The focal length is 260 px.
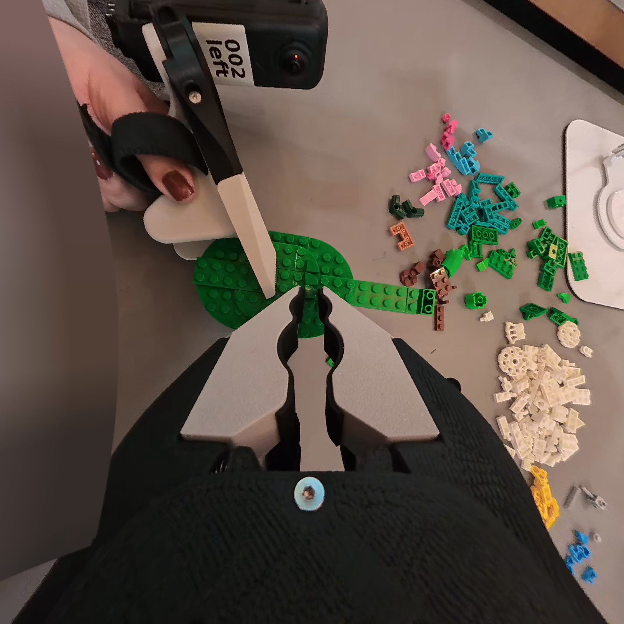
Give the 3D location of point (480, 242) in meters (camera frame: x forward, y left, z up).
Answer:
(0.263, -0.169, 0.070)

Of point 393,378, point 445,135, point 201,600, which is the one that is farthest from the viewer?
point 445,135

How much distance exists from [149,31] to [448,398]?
0.212 metres

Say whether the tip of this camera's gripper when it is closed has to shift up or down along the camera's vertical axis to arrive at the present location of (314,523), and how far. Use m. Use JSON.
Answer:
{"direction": "down", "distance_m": 0.051}

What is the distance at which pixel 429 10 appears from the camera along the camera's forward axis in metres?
0.285

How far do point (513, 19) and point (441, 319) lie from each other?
38.9 centimetres

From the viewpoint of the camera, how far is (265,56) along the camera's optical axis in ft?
0.547

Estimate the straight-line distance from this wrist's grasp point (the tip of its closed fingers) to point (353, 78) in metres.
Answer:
0.238

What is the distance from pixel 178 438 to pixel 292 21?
21.7cm

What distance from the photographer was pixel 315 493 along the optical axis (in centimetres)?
5.2

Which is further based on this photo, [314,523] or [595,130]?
[595,130]

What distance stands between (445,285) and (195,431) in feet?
0.782

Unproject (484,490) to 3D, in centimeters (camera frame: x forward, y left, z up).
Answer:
(5.4, -3.5, -3.7)

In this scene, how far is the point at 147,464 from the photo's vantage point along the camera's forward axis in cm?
5.8

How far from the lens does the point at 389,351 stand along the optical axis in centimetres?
9.0

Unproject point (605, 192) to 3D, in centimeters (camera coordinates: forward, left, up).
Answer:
(31.0, -34.7, 14.1)

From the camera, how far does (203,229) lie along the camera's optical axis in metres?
0.141

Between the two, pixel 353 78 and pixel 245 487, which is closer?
pixel 245 487

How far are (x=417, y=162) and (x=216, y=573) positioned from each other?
31.4cm

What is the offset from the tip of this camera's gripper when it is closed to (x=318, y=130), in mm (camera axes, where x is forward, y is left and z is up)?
(85, -6, 151)

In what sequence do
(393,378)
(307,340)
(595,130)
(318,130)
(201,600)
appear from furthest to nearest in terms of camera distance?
(595,130) > (318,130) > (307,340) > (393,378) > (201,600)

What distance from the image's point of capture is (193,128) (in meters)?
0.125

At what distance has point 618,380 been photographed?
294 mm

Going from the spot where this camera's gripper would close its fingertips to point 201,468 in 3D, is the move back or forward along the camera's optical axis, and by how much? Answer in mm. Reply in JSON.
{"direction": "back", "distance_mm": 96}

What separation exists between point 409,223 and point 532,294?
158mm

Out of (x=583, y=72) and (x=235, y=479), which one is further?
(x=583, y=72)

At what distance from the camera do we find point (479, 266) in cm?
26.1
